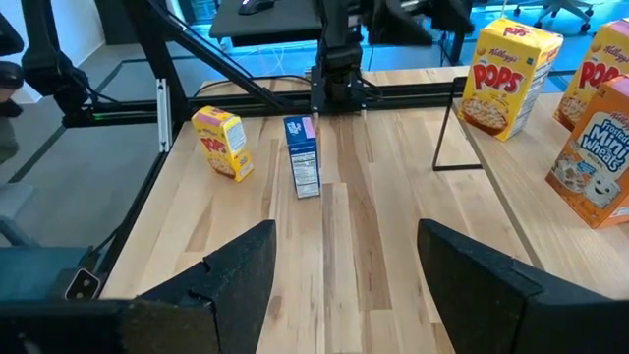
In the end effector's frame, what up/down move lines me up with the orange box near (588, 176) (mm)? It's 49 millimeters down.
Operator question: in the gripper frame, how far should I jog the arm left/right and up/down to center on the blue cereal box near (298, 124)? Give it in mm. Move 46 millimeters left and 42 millimeters down.
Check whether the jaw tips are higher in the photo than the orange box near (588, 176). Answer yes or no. No.
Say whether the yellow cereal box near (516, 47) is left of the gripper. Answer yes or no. no
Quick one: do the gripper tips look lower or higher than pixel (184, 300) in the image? In the image, the gripper tips appear higher than pixel (184, 300).
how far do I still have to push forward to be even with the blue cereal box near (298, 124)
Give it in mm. Approx. 398 millimeters.
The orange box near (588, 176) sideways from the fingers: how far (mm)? Should be 242 millimeters right.
